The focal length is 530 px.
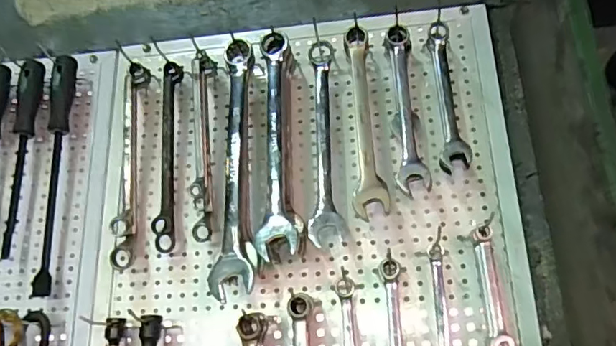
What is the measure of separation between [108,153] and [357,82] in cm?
34.2

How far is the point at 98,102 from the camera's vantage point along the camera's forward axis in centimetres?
72.8

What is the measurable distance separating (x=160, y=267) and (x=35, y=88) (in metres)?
0.301

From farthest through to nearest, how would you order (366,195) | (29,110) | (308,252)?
1. (29,110)
2. (308,252)
3. (366,195)

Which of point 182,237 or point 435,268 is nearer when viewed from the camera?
point 435,268

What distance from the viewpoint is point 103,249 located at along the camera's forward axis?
25.99 inches

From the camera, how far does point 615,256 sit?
0.424m

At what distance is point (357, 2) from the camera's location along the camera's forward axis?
709 millimetres

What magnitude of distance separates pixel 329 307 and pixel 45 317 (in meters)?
0.328

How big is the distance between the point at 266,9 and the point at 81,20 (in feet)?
0.905

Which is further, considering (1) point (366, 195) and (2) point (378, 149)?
(2) point (378, 149)

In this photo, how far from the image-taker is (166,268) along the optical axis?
634 mm

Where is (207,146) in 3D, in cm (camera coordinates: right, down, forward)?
(-12.0, -3.1, 63.7)

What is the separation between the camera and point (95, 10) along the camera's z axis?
784 millimetres

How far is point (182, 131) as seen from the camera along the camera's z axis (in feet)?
2.276

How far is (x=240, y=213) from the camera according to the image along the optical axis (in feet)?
1.903

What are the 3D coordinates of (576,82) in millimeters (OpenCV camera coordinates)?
(239, -81, 474)

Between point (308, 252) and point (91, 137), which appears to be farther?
point (91, 137)

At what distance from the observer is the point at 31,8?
79.2cm

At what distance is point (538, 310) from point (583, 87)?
254 mm

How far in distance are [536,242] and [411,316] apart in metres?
0.165

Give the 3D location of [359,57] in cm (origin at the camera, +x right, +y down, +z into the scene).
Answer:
(5.9, -13.3, 61.6)

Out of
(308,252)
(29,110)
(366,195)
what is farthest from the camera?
(29,110)
